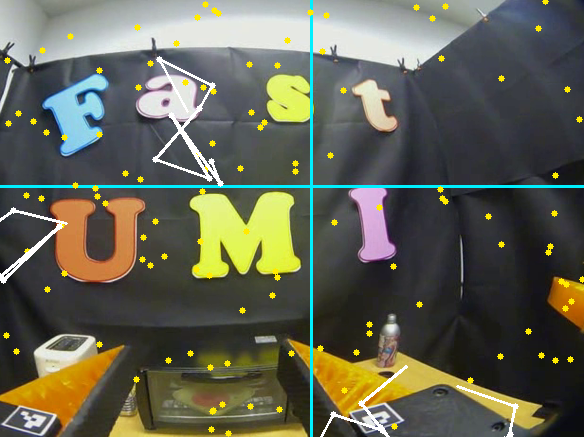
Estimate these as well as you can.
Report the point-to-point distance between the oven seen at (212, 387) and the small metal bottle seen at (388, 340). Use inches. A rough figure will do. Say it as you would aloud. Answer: nineteen inches
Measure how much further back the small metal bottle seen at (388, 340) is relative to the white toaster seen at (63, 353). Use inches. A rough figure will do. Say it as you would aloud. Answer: ten inches
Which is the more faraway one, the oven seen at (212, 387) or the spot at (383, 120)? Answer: the spot at (383, 120)
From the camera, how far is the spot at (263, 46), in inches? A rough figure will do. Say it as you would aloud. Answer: forty-five inches
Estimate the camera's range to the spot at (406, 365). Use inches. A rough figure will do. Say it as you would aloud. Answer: twenty-eight inches
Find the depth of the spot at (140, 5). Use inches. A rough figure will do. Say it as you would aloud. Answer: forty-two inches
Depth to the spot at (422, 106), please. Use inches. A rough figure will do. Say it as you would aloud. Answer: fifty-one inches
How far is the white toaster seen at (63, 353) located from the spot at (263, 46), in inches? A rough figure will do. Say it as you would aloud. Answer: fifty-seven inches
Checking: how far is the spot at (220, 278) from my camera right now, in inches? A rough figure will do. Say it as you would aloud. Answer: thirty-three inches
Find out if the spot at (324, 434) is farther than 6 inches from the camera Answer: no
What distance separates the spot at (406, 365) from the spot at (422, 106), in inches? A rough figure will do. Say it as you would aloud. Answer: forty-eight inches
